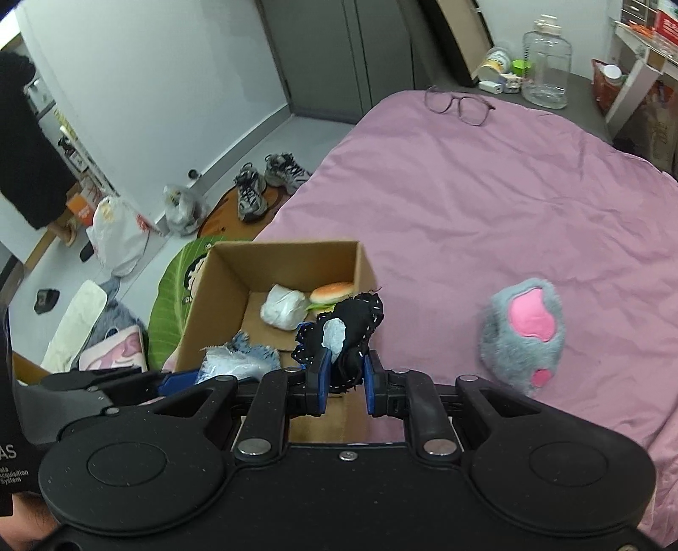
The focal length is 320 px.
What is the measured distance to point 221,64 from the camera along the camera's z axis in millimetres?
1047

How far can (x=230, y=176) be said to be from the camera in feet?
4.24

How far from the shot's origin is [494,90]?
589 mm

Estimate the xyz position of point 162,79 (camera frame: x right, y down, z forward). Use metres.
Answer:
(-0.714, -0.766, 0.876)

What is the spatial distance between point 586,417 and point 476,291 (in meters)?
0.18

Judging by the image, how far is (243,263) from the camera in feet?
1.02

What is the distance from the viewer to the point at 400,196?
0.41 m

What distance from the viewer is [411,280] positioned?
341 millimetres

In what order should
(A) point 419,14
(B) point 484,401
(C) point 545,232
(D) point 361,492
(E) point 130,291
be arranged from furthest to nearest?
(E) point 130,291, (A) point 419,14, (C) point 545,232, (B) point 484,401, (D) point 361,492

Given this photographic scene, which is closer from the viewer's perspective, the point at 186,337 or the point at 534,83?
the point at 186,337

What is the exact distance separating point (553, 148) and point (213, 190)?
4.134ft

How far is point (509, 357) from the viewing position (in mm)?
225

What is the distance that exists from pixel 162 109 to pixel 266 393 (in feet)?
4.32

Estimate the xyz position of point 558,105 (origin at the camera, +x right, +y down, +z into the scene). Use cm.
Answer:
(48.0, -39.7, 52.3)

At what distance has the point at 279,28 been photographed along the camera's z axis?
1074 mm

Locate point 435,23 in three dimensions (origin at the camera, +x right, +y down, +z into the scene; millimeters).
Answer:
(200, -583, 527)

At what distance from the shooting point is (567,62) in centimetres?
43.6

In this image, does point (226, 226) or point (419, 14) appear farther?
point (226, 226)

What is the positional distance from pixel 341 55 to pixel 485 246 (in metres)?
1.18

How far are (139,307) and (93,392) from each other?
3.498ft

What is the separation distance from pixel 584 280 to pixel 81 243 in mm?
2041

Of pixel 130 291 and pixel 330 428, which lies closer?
pixel 330 428

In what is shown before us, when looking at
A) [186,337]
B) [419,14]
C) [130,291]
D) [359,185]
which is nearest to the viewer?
[186,337]
